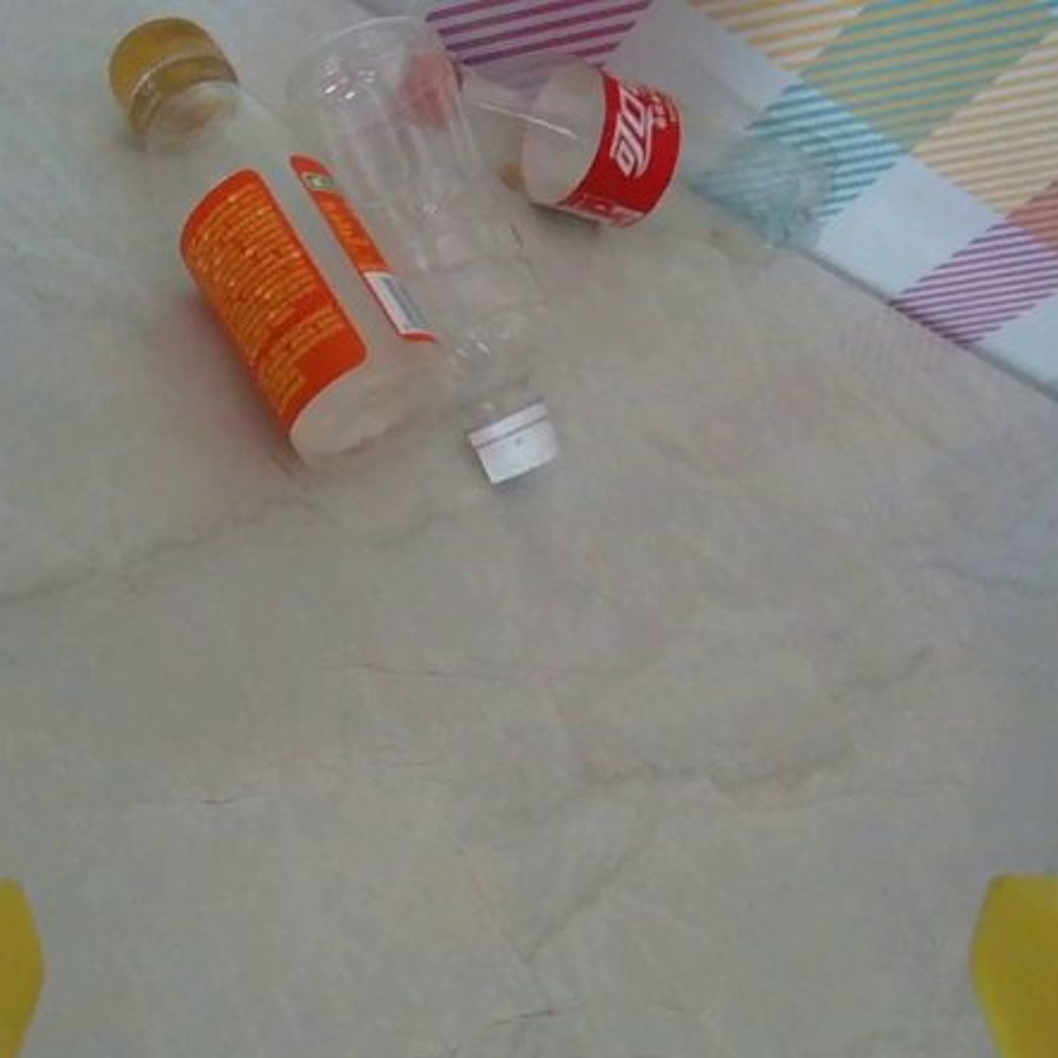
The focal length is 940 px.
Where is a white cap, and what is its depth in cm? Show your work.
Position in the image: (513, 446)
Edge pixels: (479, 461), (550, 428)
Size in pixels = √((550 - 479)² + (461 - 428)²) = 78 px
Physical size ≈ 3.0 cm
Depth = focal length · physical size / size in pixels = 940 · 3.0 / 78 = 36.2 cm
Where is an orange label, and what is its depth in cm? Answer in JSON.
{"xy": [279, 310], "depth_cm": 28.3}
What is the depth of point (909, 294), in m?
0.613
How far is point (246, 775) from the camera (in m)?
0.276
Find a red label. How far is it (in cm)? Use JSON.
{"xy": [630, 177], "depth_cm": 41.9}
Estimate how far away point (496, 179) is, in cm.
44.1
